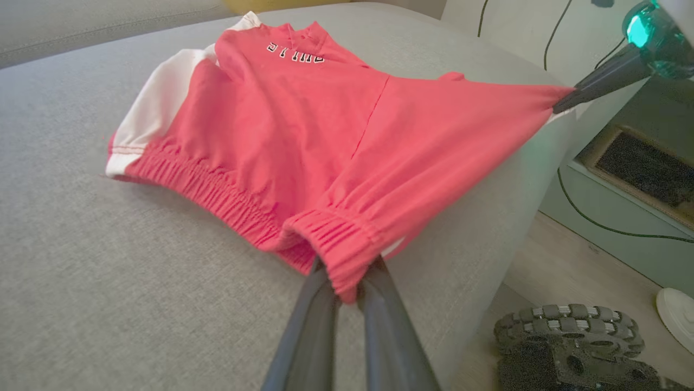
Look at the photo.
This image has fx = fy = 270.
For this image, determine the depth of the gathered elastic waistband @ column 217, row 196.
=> The gathered elastic waistband @ column 217, row 196 sits about 5.9 in away.
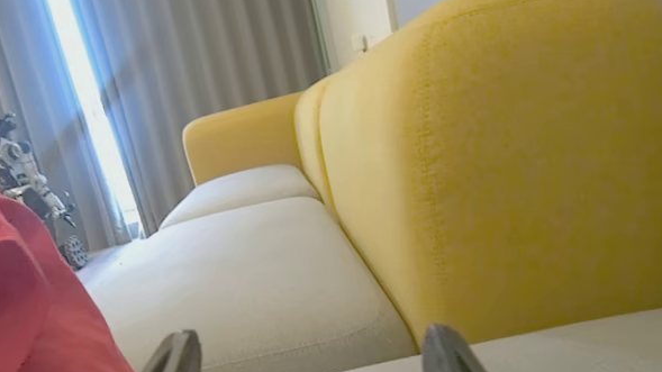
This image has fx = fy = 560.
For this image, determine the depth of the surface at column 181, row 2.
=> The surface at column 181, row 2 sits about 147.8 in away.
